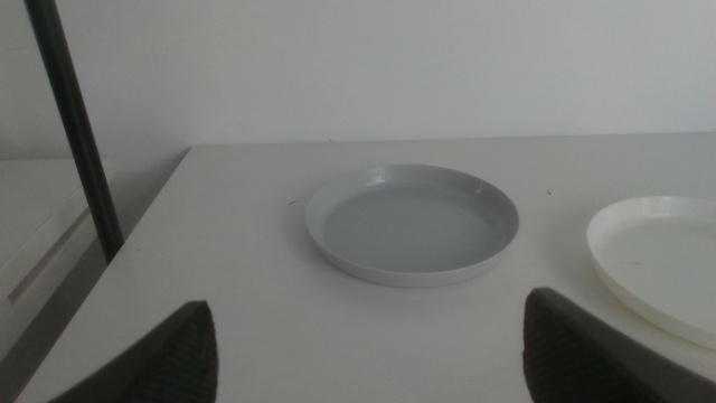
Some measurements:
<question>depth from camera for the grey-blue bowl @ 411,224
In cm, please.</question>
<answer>47.2 centimetres.</answer>
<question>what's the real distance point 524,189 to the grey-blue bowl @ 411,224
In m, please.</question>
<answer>roughly 0.140 metres</answer>
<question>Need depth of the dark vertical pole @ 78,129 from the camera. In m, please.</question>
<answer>Maybe 0.401 metres.</answer>
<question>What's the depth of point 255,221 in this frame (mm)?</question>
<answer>The depth is 482 millimetres.</answer>
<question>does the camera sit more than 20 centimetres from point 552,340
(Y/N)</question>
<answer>N</answer>
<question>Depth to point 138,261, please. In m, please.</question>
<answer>About 0.428 metres from the camera.</answer>
